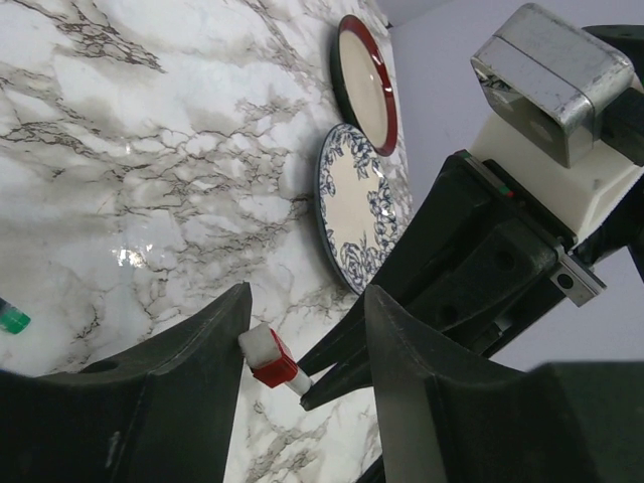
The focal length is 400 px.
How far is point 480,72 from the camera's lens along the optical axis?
0.13 metres

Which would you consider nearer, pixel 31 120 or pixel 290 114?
pixel 31 120

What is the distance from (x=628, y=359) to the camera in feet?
2.01

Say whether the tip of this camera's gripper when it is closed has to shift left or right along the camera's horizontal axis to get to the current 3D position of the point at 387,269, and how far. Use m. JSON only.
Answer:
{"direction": "right", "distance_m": 0.035}

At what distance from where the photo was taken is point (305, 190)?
0.42 m

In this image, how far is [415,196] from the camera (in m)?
0.79

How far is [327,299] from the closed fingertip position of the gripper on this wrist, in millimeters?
281

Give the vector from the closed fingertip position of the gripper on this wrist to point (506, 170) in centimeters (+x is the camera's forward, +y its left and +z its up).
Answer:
(1.4, -8.2, 5.0)

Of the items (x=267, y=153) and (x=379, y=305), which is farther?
(x=267, y=153)

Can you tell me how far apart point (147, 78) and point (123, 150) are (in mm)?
59

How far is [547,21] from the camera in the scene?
0.378ft

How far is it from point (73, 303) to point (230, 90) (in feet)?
0.71

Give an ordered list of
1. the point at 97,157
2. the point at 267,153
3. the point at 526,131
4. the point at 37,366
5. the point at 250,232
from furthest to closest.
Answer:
the point at 267,153
the point at 250,232
the point at 97,157
the point at 37,366
the point at 526,131

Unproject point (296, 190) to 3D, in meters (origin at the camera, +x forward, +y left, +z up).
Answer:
(0.403, 0.029, 0.057)

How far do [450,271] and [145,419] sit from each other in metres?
0.13

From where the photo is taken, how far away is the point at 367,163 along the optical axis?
1.772 feet

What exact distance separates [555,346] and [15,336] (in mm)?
733

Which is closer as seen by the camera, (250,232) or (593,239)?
(593,239)

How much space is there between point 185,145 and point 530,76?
0.23m

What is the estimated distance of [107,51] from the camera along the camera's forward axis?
240 millimetres

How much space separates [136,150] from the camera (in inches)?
9.79

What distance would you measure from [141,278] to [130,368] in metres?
0.18

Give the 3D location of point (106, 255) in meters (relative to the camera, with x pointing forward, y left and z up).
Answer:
(0.222, 0.124, -0.005)

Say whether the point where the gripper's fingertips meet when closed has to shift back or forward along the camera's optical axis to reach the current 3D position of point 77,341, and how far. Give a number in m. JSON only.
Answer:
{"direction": "forward", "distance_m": 0.054}

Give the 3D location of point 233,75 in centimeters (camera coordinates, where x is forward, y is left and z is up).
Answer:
(34.3, 7.9, 14.9)

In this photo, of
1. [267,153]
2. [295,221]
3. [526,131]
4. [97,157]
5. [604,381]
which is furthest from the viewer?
[295,221]

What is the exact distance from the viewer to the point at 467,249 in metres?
0.17
